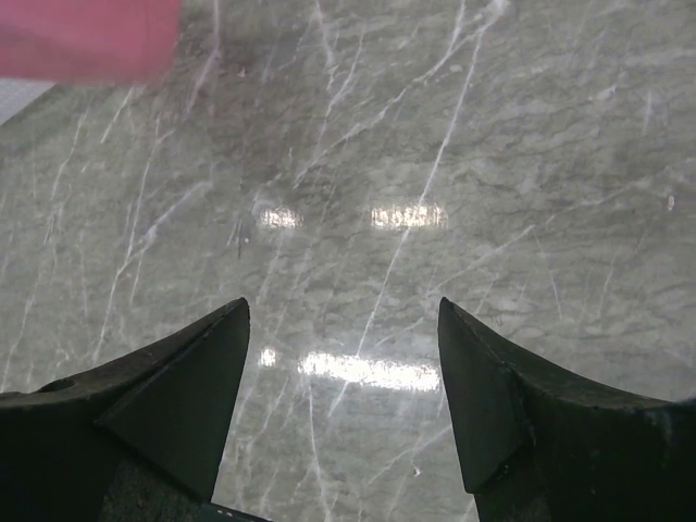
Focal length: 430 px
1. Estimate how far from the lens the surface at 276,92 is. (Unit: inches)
15.2
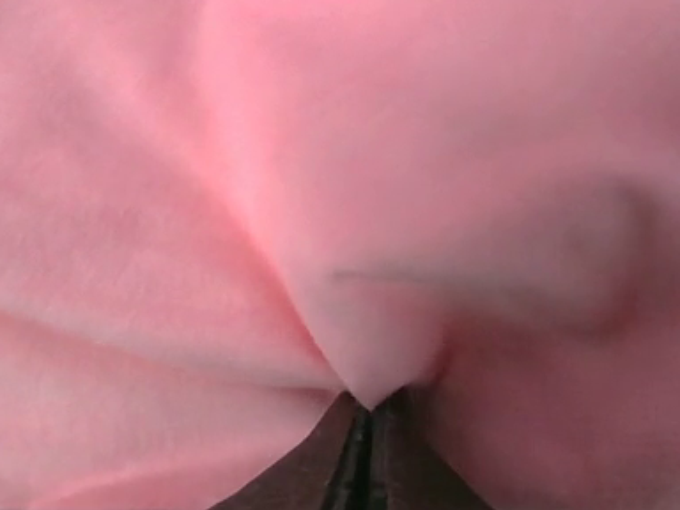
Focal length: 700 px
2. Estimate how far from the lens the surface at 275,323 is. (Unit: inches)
5.4
